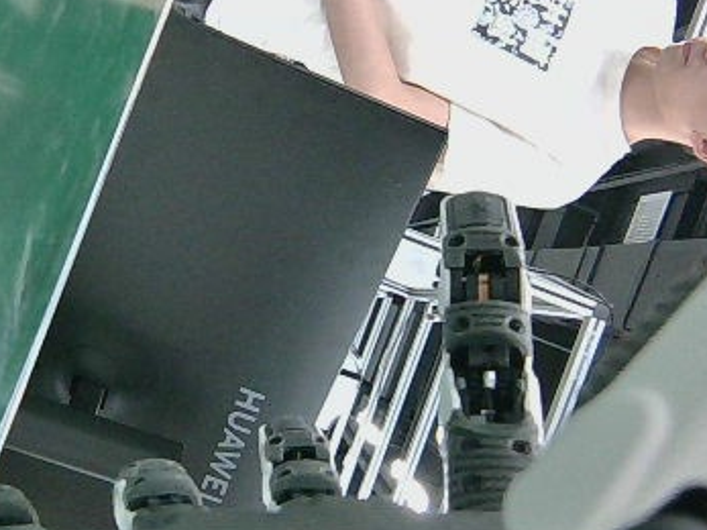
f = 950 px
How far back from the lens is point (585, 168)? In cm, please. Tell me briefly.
Roughly 138.5 cm from the viewpoint.
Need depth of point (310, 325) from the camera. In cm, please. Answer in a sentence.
The depth is 63.0 cm.
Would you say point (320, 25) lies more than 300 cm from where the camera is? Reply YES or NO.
NO.
